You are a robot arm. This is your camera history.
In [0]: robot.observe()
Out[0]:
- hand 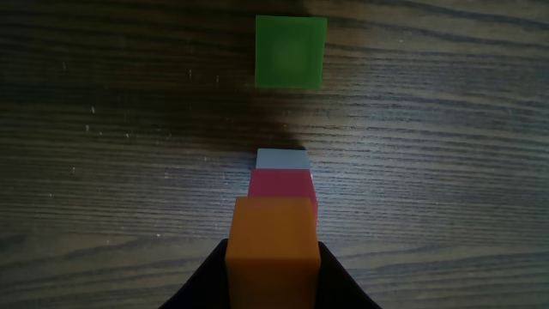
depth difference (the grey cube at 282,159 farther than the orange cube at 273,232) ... 6 cm
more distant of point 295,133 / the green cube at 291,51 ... Point 295,133
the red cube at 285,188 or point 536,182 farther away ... Point 536,182
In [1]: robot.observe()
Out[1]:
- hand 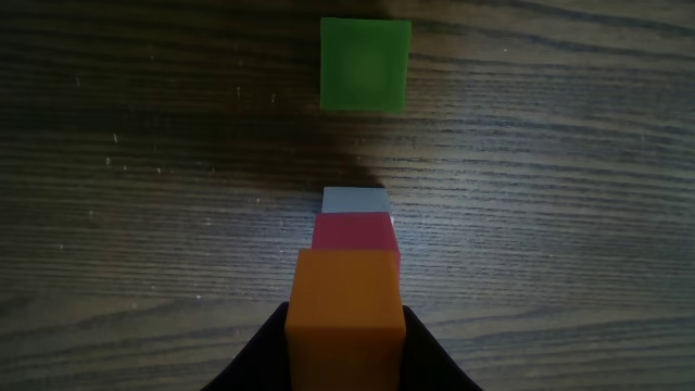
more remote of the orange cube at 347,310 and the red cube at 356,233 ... The red cube
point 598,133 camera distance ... 14 cm
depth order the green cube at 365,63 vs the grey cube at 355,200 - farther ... The grey cube
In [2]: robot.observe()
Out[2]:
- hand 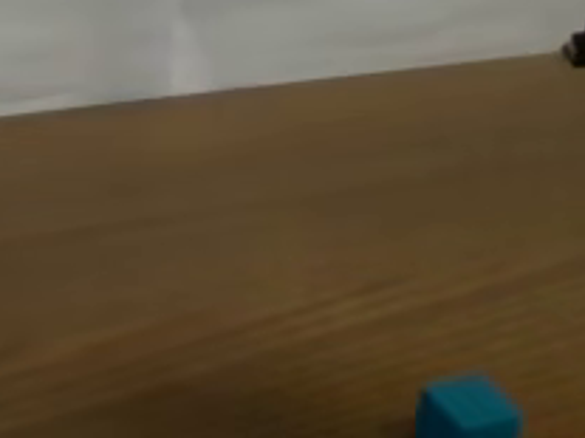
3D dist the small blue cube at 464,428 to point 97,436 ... 14 cm
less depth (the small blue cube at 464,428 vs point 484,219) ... The small blue cube at 464,428
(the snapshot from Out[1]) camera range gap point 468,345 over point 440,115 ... 5 cm
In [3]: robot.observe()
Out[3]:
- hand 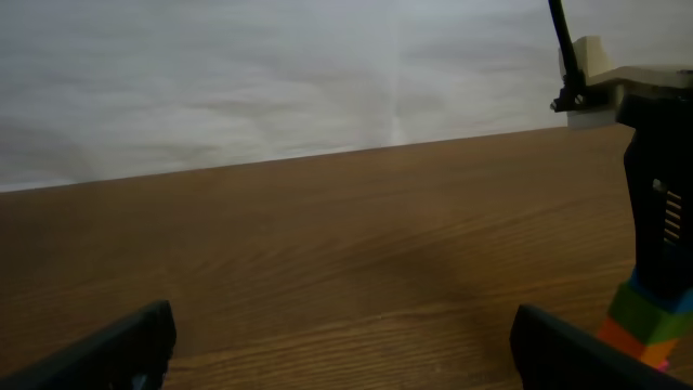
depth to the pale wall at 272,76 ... 57 cm
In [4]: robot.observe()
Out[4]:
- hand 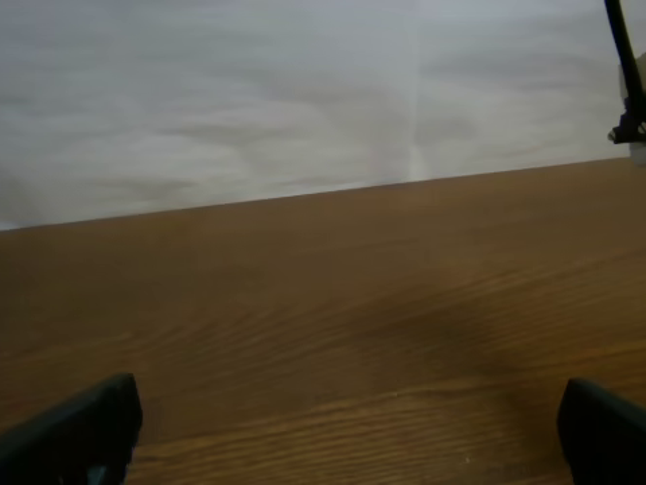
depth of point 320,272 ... 47 cm
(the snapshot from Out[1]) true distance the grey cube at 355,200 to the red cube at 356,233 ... 3 cm
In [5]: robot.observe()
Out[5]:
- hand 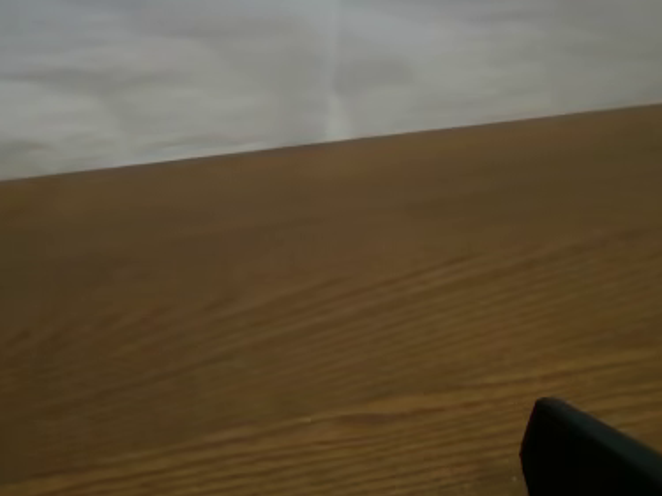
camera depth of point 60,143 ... 57 cm
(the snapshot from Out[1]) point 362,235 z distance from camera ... 11 cm
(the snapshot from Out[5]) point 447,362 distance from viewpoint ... 38 cm
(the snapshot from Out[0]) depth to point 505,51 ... 13 cm
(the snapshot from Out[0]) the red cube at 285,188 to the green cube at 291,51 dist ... 5 cm
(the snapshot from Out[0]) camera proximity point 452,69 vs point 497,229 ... Point 452,69
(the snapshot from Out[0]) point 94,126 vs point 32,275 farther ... Point 32,275
